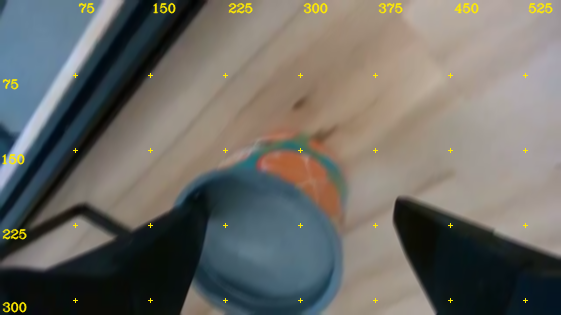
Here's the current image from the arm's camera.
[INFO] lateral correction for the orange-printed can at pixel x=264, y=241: 1.6 cm left.
